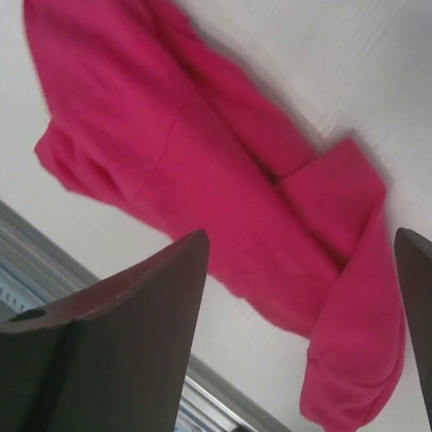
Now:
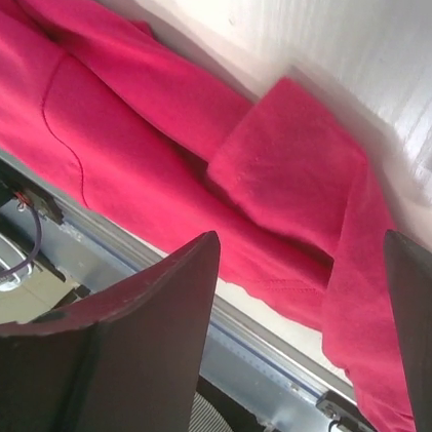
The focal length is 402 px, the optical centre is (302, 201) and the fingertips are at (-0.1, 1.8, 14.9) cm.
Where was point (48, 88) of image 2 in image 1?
[184, 106]
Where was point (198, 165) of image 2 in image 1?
[273, 179]
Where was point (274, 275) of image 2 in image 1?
[289, 271]
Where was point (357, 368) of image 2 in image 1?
[333, 350]
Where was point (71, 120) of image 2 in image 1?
[194, 131]
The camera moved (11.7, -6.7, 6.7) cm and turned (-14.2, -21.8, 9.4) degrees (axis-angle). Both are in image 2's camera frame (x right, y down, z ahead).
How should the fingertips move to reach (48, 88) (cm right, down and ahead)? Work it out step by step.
Same point in image 1: (184, 106)
Lens distortion: small
Without the rotation = (184, 106) rotated by (14.2, 21.8, -9.4) degrees = (314, 8)
Parallax in x = 314 − 48 = 266 px
Pixels from centre = 314 − 302 = 12 px
Depth = (focal length × move right − pixels from centre × move ahead) / parallax = (402 × 11.7 − 12 × 6.7) / 266 = (4703.4 − 80.4) / 266 = 4623 / 266 = 17.4 cm
Right of the camera = (x − centre x) × depth / focal length = (48 − 302) × 17.4 / 402 = -11.0 cm
Down from the camera = (y − centre y) × depth / focal length = (88 − 201) × 17.4 / 402 = -4.9 cm
From the fingertips = (right, down, depth) − fingertips = (-11.0, -4.9, 17.4) − (-0.1, 1.8, 14.9) = (-10.9, -6.7, 2.5) cm
Between the fingers? no
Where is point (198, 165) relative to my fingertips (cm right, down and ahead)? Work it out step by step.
Same point in image 1: (273, 179)
Lens distortion: small
Without the rotation = (273, 179) rotated by (14.2, 21.8, -9.4) degrees = (420, 63)
Parallax in x = 420 − 198 = 222 px
Pixels from centre = 420 − 302 = 118 px
Depth = (focal length × move right − pixels from centre × move ahead) / parallax = (402 × 11.7 − 118 × 6.7) / 222 = (4703.4 − 790.6) / 222 = 3912.8 / 222 = 17.6 cm
Right of the camera = (x − centre x) × depth / focal length = (198 − 302) × 17.6 / 402 = -4.6 cm
Down from the camera = (y − centre y) × depth / focal length = (165 − 201) × 17.6 / 402 = -1.6 cm
From the fingertips = (right, down, depth) − fingertips = (-4.6, -1.6, 17.6) − (-0.1, 1.8, 14.9) = (-4.5, -3.4, 2.7) cm
Between the fingers? no
